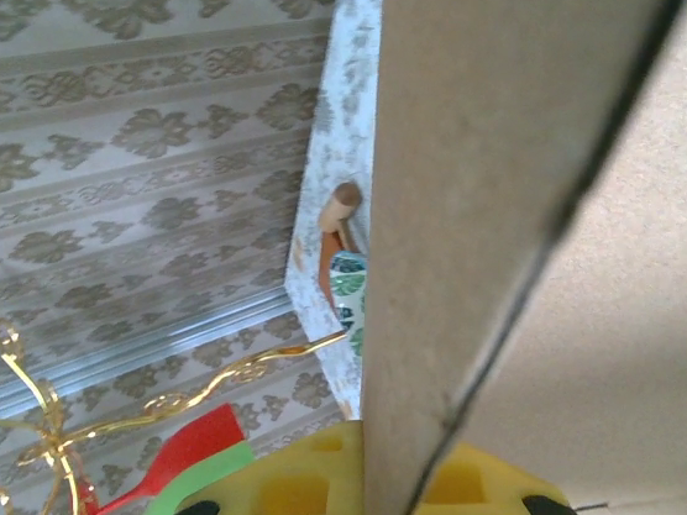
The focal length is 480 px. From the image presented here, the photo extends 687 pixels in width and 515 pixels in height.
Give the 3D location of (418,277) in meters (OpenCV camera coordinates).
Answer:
(0.009, 0.002, 0.061)

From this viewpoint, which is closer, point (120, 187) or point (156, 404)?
point (156, 404)

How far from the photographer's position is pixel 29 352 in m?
0.73

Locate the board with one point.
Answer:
(459, 209)

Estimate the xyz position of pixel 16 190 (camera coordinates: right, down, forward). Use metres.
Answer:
(-0.296, -0.061, 0.446)

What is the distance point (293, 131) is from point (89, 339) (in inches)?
19.53

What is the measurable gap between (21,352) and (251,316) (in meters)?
0.47

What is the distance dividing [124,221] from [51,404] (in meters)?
0.21

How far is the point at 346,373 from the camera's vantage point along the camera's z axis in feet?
2.31

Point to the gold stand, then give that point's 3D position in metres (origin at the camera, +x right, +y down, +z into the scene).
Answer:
(53, 436), at (-0.244, 0.151, 0.413)

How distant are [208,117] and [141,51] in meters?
0.10

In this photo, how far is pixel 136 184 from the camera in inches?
20.00

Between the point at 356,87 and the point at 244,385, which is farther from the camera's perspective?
the point at 244,385

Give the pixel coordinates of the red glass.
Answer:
[188,450]

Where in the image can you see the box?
[559,209]

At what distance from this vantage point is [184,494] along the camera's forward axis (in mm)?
404

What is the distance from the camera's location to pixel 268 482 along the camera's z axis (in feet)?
0.23

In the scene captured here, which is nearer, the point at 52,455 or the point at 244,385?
the point at 52,455

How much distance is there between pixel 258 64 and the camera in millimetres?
436

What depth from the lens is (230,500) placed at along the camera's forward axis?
0.206 feet

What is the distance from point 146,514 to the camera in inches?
15.92
